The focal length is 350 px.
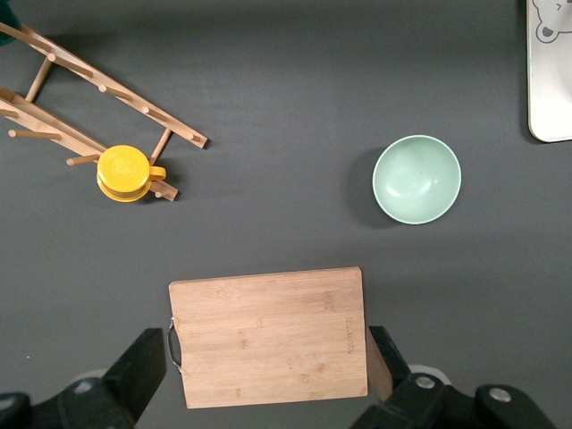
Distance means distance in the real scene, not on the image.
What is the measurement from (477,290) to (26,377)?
32.80 inches

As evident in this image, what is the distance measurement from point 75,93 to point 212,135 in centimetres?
23.4

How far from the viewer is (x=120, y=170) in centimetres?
47.2

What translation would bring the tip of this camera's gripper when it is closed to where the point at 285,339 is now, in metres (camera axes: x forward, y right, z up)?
(0.442, 0.005, -0.150)

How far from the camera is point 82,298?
61.3cm

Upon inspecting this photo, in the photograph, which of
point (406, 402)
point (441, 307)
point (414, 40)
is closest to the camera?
point (406, 402)

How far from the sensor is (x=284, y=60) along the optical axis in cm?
55.4

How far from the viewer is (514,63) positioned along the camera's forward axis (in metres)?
0.553

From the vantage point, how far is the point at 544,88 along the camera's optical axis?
1.818 feet

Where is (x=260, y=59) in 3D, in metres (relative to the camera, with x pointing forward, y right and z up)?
(0.554, -0.045, 0.255)

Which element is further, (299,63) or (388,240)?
(388,240)

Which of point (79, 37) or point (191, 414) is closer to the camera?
point (79, 37)

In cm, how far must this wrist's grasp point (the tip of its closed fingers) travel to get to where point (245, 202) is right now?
43.6

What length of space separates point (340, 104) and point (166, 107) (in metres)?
0.285

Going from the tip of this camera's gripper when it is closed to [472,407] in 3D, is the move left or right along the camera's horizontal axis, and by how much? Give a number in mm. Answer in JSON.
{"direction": "right", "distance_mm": 63}

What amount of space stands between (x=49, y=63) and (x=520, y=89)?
0.764 metres

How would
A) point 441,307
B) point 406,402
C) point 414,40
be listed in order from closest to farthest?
point 406,402 → point 414,40 → point 441,307

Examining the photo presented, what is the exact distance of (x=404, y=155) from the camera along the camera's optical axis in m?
0.556

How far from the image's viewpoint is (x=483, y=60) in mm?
553

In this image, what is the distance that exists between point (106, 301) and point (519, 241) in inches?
28.78

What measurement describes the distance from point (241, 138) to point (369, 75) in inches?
9.10

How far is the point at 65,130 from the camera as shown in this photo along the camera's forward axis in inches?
21.36

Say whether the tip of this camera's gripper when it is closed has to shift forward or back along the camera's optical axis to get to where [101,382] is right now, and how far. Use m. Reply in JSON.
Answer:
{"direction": "back", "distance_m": 0.055}

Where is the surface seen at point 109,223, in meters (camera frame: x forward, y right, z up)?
(0.594, -0.309, -0.010)

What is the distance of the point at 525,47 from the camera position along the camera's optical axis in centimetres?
55.0

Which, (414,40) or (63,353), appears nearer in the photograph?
(414,40)

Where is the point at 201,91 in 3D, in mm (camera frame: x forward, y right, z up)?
(562, -142, 206)
